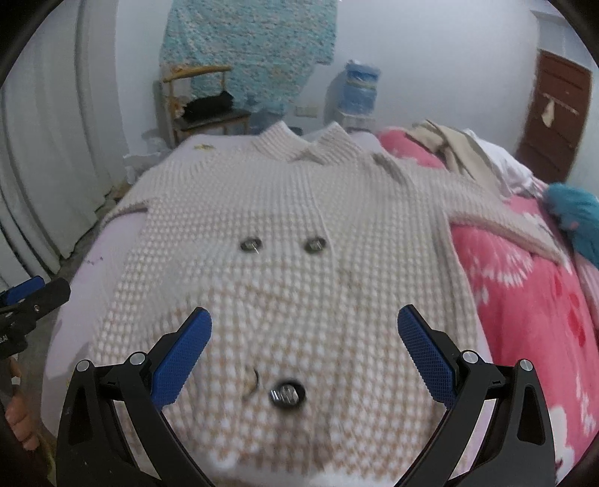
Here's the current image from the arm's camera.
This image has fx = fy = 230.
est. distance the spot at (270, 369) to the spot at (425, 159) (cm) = 50
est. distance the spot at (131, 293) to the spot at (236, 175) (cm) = 27
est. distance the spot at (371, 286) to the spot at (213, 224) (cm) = 22
